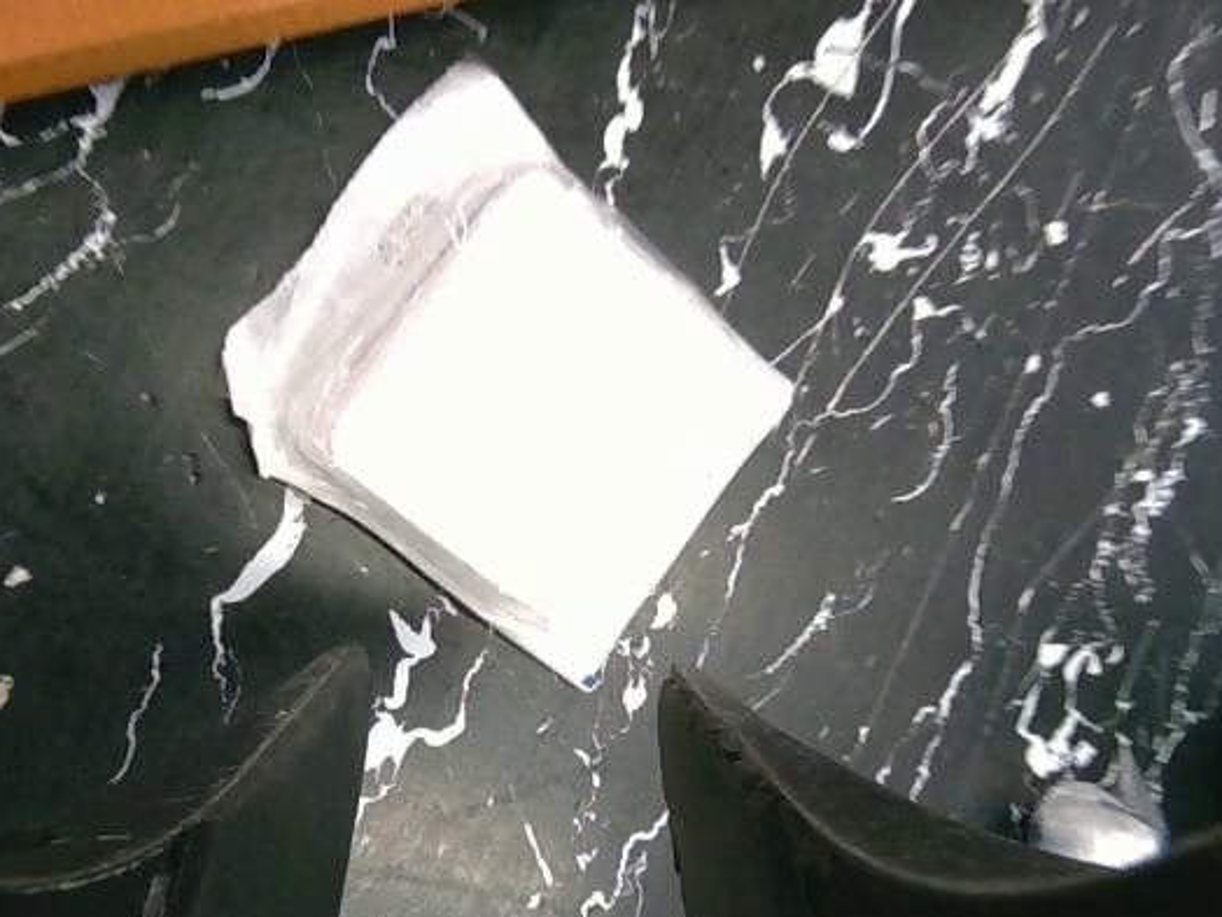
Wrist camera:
Operator: How much jaw opening does the white packet at (514, 430) require in centimetres? Round it. Answer in JSON.
Robot: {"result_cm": 11}
Operator: How far apart are the table at (24, 582) and the white packet at (514, 430) in real space, point to point in centimetres? Round it. Answer in JSON.
Robot: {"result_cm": 11}
Operator: What's the distance from my viewpoint to the table at (24, 582) in centimetres? Round it. Answer in JSON.
Robot: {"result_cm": 18}
Operator: Find the depth of the white packet at (514, 430). Report lengths in centimetres. Round it. Answer in JSON.
Robot: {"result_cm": 21}
